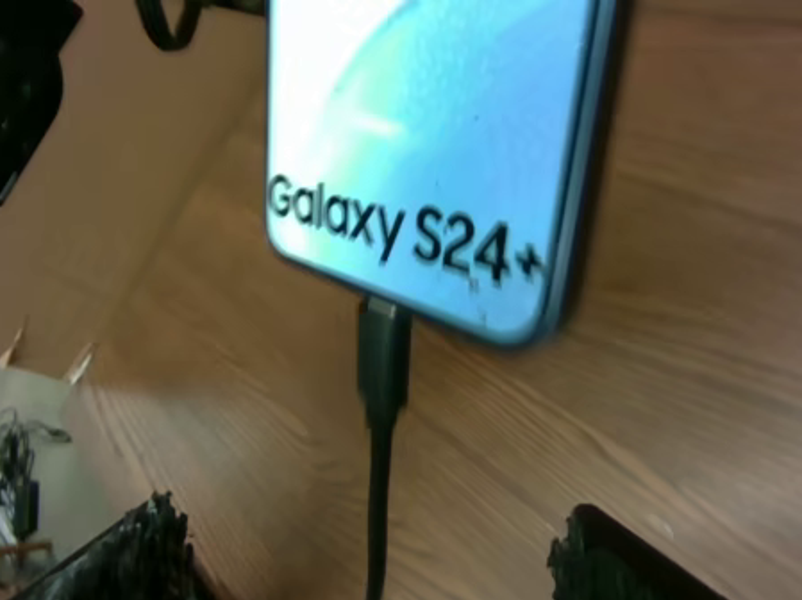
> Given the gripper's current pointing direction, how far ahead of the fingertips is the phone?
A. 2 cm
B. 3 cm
A.
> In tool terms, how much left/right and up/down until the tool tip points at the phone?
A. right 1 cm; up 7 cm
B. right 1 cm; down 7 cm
A.
